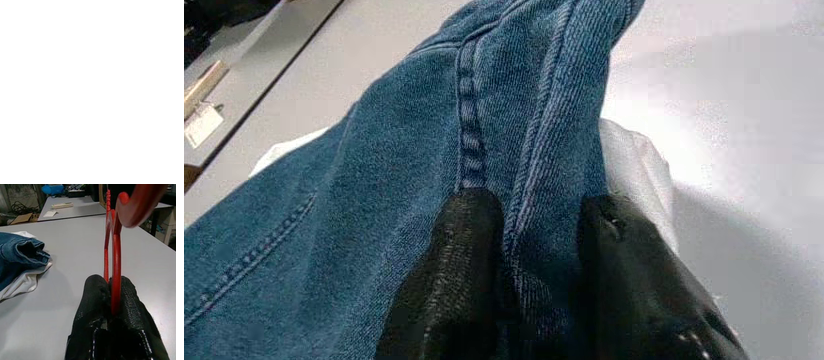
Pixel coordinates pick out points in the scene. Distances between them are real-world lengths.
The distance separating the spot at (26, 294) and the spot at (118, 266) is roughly 256 mm.
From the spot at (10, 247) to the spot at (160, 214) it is 861 mm.
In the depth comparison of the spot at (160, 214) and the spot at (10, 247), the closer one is the spot at (10, 247).
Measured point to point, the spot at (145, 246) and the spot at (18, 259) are 317 mm apart.
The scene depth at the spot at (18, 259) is 264 mm.
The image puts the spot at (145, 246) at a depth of 405 mm.
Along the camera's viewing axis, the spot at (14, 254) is 258 mm out.
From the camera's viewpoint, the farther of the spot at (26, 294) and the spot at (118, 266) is the spot at (26, 294).
